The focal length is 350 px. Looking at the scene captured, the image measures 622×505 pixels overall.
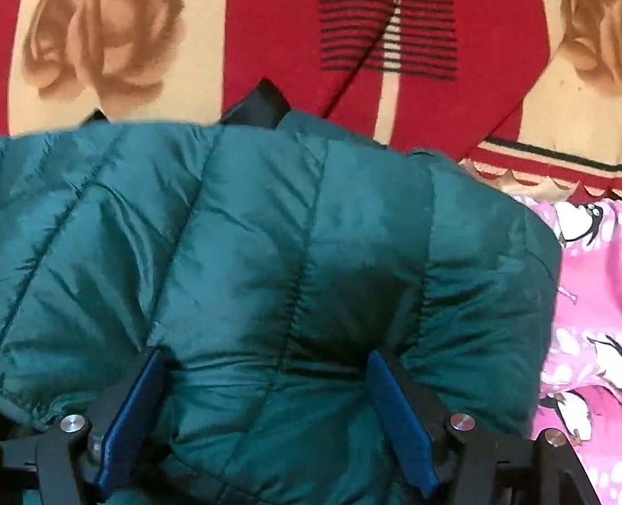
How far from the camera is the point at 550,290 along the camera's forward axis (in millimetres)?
130

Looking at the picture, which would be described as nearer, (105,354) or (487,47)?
(105,354)

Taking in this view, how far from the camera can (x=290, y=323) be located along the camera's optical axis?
0.11 meters

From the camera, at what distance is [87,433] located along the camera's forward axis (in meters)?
0.06

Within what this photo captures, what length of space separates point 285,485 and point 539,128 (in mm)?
280

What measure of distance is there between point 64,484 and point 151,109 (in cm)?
26.3

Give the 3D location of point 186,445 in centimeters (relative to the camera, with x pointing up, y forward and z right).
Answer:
(-5.8, 8.7, -3.6)

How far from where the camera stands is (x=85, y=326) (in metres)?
0.10

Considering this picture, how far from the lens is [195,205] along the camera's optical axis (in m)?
0.13

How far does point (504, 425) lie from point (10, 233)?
214mm

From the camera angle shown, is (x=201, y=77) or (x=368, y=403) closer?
(x=368, y=403)

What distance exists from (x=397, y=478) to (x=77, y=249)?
136 mm

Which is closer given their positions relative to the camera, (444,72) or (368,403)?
(368,403)

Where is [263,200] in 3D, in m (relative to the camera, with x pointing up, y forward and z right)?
(0.019, 0.126, -0.017)

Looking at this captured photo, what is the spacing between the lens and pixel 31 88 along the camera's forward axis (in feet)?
0.76

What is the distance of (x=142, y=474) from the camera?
0.265 ft

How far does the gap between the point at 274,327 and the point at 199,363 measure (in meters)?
0.03

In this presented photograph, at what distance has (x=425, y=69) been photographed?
0.700 ft

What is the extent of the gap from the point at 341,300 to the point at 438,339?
0.04 m

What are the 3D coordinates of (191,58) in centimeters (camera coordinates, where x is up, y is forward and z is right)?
(14.9, 22.2, -8.5)

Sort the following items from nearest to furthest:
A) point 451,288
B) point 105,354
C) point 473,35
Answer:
point 105,354 < point 451,288 < point 473,35

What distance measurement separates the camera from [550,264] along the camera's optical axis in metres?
0.14

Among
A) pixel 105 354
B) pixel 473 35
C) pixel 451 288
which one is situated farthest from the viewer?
pixel 473 35
